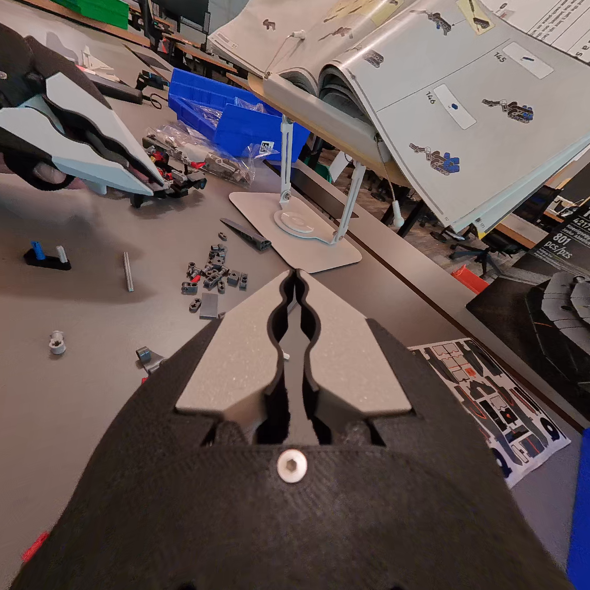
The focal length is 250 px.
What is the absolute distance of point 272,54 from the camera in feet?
1.180

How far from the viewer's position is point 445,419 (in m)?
0.062

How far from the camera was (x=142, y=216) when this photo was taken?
318 mm

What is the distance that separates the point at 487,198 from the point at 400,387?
255 millimetres

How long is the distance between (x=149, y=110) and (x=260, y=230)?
1.757ft

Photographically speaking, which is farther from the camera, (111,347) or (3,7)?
(3,7)

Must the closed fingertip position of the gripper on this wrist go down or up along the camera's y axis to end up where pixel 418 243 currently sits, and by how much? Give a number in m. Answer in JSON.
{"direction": "up", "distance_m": 0.591}

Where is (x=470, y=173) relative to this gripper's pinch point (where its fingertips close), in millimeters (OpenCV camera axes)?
(171, -104, 88)

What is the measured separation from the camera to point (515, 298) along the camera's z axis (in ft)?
1.275

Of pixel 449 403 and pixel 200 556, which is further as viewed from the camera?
pixel 449 403

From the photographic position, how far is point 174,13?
15.352 ft

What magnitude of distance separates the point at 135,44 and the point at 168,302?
1930 mm

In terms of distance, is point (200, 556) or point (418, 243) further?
point (418, 243)

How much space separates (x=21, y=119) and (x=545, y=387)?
2.116 feet

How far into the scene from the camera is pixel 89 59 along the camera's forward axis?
66.6 centimetres

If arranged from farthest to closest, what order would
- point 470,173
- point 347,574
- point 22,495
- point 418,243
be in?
1. point 418,243
2. point 470,173
3. point 22,495
4. point 347,574

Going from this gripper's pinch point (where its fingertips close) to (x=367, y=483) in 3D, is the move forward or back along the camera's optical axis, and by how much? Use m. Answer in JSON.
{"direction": "back", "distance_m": 0.105}

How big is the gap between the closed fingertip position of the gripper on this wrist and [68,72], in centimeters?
24.4

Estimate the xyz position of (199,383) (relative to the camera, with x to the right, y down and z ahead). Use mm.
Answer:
(-27, 25, 70)

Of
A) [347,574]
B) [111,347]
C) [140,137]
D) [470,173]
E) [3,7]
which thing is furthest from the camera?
[3,7]

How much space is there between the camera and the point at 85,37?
1.010m

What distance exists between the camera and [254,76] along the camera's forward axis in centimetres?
36.6

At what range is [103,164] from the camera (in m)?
0.192

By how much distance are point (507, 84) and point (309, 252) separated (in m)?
0.282

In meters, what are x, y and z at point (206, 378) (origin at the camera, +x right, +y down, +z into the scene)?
(-0.025, 0.024, 0.071)

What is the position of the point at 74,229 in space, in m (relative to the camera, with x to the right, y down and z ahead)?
(-0.235, -0.070, 0.264)

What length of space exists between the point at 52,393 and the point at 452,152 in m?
0.384
